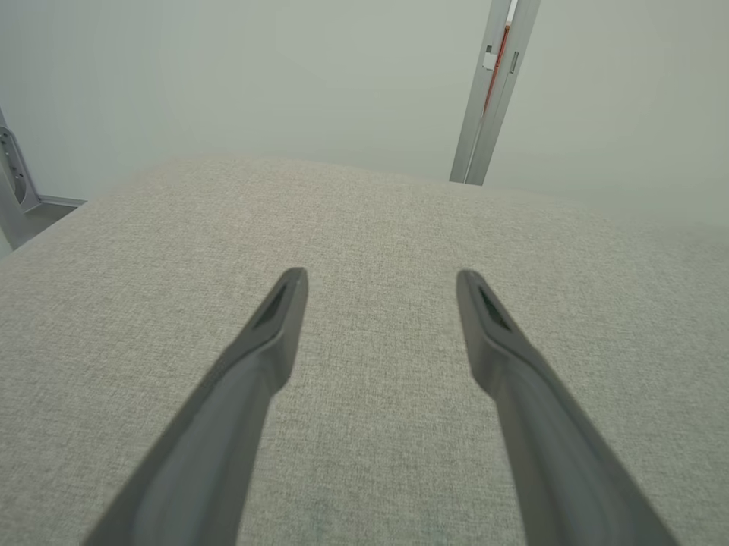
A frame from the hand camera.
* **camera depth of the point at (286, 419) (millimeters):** 190
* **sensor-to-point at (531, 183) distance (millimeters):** 748
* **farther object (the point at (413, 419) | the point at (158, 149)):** point at (158, 149)
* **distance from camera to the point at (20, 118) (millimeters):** 786
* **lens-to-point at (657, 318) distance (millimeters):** 268
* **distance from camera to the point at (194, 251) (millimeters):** 286
